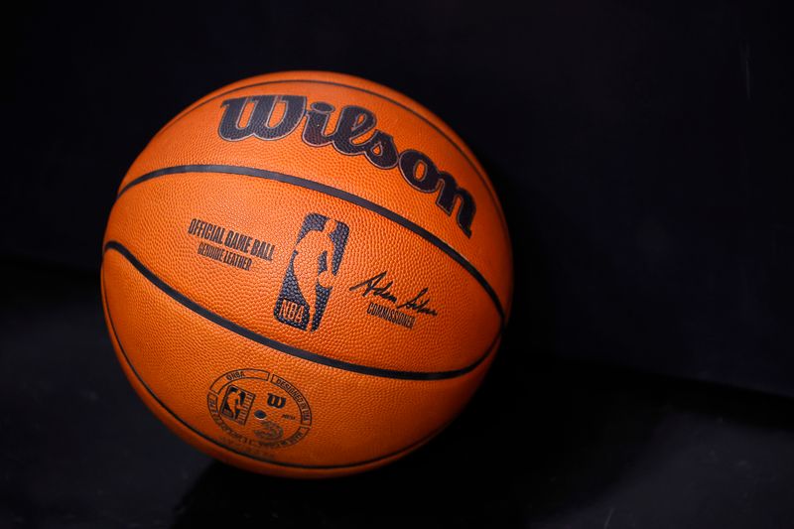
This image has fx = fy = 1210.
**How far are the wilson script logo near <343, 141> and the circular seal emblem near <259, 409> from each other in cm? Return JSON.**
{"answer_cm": 16.3}

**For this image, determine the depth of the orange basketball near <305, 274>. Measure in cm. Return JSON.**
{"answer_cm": 67.9}

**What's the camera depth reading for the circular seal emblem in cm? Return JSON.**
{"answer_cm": 69.7}

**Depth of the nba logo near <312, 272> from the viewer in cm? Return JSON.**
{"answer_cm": 68.0}

